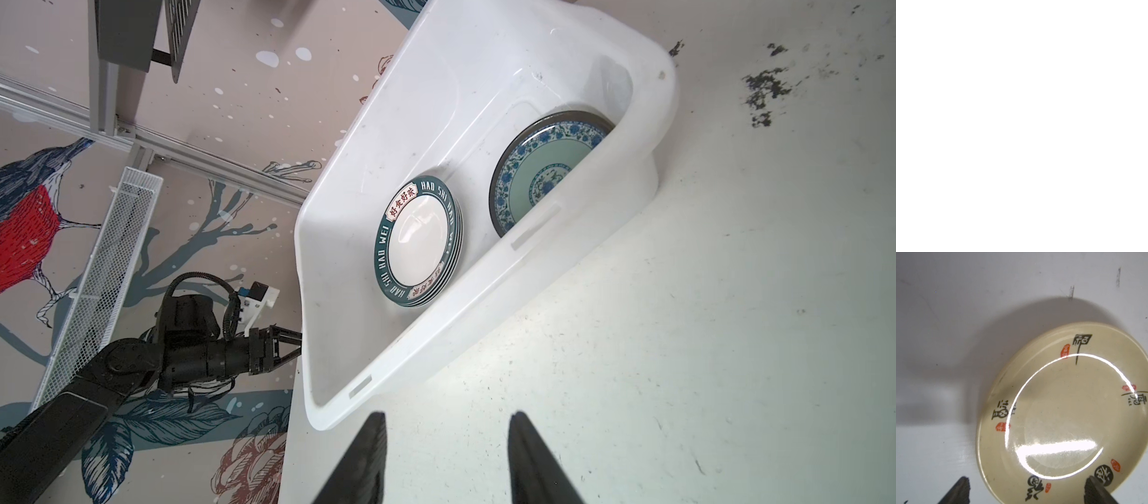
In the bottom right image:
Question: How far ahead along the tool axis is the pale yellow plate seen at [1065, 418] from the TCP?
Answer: 54 millimeters

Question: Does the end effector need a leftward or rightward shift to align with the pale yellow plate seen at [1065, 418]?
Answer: right

